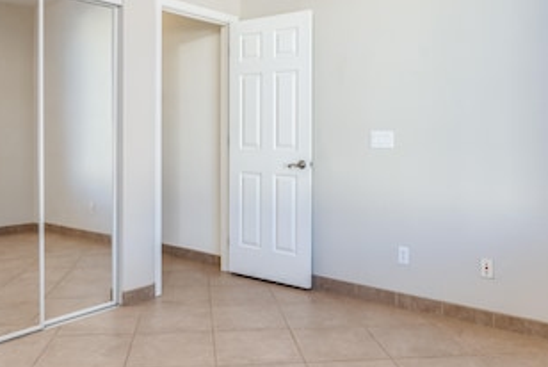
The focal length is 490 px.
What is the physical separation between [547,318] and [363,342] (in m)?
1.12

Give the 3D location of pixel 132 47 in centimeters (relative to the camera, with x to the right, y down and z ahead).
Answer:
(-102, -98, 338)

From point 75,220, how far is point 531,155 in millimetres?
2926

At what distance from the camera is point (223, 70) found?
430 cm

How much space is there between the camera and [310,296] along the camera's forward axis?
12.6 ft

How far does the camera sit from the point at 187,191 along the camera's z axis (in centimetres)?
471

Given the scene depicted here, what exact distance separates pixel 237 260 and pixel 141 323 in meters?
1.24

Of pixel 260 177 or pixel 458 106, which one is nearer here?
pixel 458 106

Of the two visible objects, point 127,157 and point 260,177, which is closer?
point 127,157

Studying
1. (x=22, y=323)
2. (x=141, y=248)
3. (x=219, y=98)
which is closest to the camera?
(x=22, y=323)

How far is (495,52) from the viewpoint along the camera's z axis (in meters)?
3.10

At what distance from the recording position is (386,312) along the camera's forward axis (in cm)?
354

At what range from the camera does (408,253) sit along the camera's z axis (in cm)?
358

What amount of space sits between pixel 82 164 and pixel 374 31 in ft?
7.53

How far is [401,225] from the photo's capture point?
3.59m

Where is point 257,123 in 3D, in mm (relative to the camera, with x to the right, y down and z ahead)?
(-153, -515, 4081)

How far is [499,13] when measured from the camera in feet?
10.1

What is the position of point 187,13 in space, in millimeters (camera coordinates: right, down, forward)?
(-703, -1378, 3792)

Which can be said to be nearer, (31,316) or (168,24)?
(31,316)

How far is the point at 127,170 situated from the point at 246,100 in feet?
4.05

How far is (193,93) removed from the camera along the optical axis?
4.60 meters

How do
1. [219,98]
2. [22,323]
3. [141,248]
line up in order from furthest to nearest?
[219,98] → [141,248] → [22,323]

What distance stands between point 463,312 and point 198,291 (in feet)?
6.24
